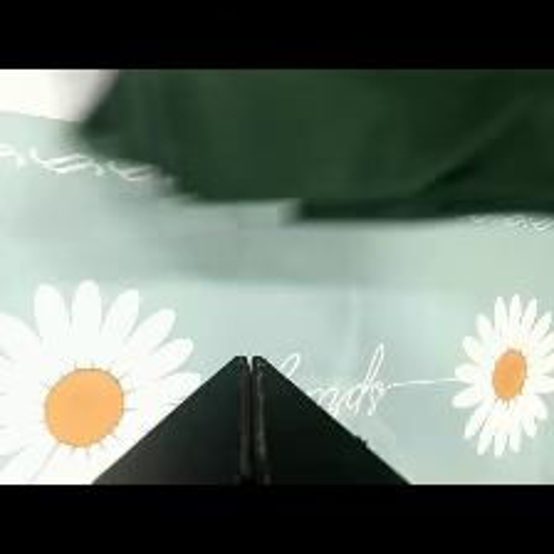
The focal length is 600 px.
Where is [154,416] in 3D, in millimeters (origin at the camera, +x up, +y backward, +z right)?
(-66, -299, -52)

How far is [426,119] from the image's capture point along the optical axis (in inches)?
14.89

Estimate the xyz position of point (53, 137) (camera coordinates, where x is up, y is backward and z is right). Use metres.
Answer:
(0.067, -0.265, -0.091)

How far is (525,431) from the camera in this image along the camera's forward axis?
1.499 feet

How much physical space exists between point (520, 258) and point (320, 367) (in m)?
0.19

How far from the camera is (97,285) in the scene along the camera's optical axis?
0.28m

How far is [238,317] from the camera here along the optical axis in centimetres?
32.0

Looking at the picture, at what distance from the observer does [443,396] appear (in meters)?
0.41

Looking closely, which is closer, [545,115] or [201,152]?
[201,152]

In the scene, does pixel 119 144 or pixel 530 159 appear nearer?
pixel 119 144

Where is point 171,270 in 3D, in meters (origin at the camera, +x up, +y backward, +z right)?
(0.008, -0.298, -0.043)

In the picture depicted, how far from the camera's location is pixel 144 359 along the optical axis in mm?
294

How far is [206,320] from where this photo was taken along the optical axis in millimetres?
310

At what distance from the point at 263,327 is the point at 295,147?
102 millimetres

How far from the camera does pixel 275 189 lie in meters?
0.33

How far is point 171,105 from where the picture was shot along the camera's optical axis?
291 mm

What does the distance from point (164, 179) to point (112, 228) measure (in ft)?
0.12

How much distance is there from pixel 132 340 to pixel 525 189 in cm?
30.9

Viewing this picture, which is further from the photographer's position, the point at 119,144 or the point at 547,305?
the point at 547,305

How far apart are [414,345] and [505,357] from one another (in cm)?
9.5

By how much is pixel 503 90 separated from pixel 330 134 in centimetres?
15.4
